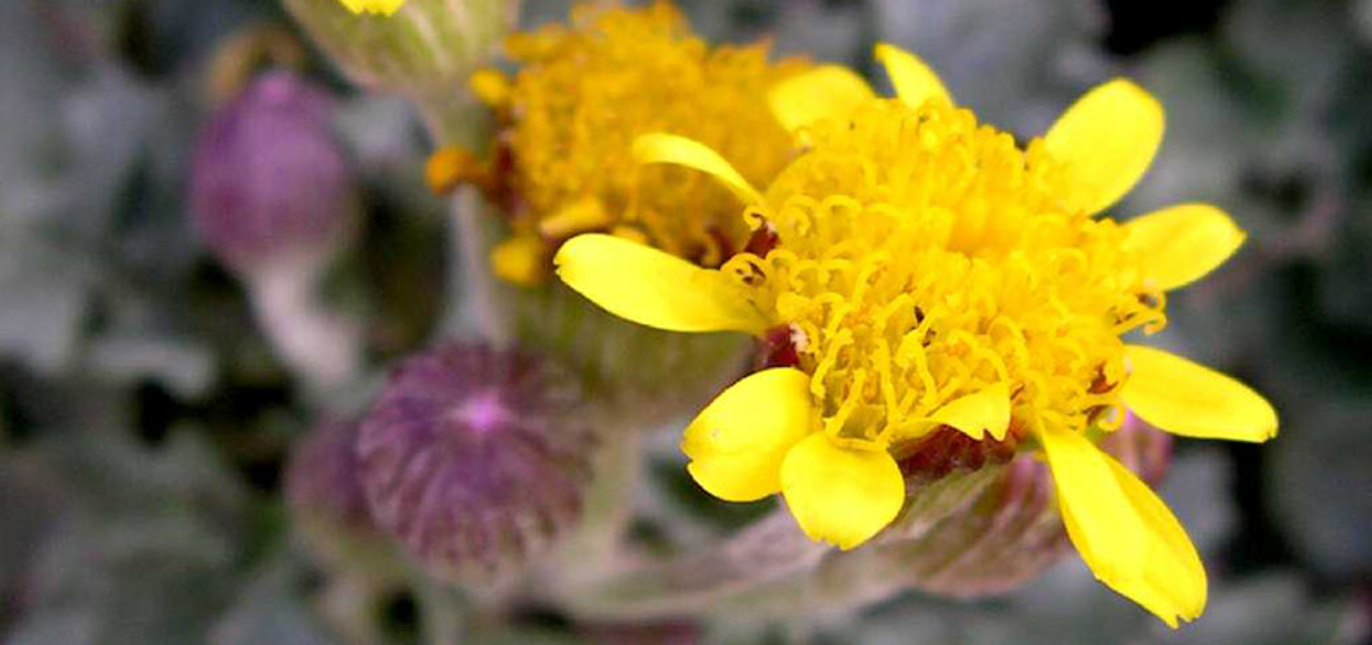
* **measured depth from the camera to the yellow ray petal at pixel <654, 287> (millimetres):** 47
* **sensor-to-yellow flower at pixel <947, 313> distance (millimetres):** 46
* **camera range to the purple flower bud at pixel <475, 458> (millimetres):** 52
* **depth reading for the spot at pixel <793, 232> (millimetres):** 47
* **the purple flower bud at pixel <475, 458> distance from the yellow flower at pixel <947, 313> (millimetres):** 12
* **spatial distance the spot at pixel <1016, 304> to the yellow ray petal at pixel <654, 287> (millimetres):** 7
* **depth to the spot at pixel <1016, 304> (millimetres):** 47
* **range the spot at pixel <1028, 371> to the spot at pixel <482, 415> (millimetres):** 12
